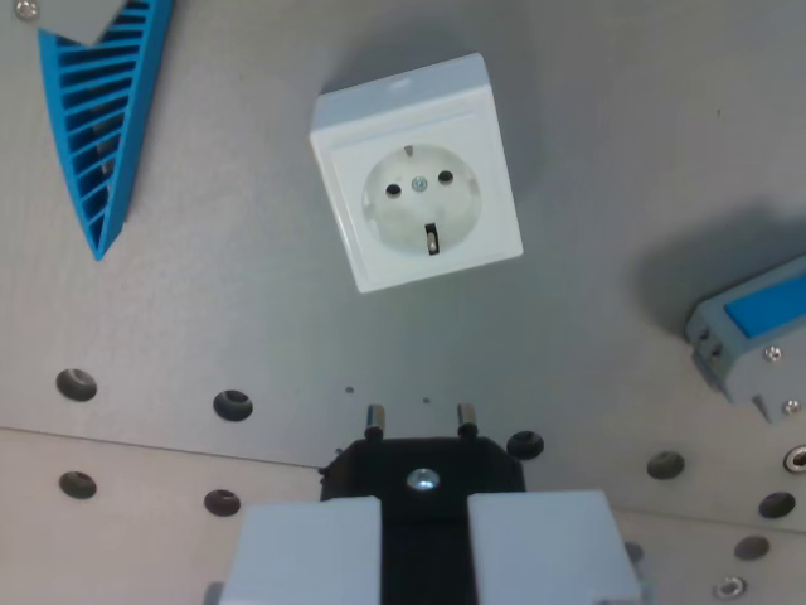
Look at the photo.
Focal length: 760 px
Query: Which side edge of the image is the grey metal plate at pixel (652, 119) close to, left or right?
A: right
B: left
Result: A
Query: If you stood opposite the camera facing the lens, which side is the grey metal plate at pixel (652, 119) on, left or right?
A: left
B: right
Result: A
